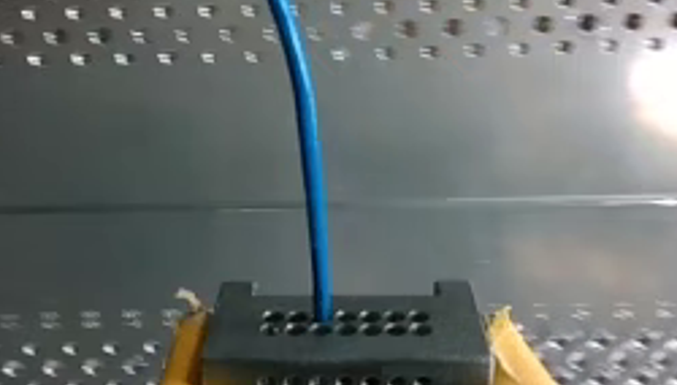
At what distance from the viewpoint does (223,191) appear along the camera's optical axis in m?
0.39

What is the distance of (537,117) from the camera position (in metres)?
0.38

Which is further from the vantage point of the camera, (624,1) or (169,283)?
(169,283)

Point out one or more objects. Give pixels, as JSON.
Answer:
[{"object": "cable", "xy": [301, 96]}]

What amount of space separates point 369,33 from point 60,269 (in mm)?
187

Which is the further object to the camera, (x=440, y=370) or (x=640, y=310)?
(x=640, y=310)

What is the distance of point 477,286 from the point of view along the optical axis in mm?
394

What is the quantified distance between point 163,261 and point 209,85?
88 millimetres

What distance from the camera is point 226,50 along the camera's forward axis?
37.6cm

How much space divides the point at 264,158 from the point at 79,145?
0.285 ft

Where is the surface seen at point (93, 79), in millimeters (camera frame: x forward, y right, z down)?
(379, -113, -52)

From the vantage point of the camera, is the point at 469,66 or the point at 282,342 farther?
the point at 469,66

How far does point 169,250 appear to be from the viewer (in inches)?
15.50

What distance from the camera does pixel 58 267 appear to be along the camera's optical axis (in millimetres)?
396

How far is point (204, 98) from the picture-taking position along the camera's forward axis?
38.0 centimetres

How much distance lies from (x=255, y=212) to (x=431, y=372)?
0.28 meters

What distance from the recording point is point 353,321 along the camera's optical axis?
123 millimetres

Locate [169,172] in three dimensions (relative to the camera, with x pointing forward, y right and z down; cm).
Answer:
(38.7, -8.0, -1.0)
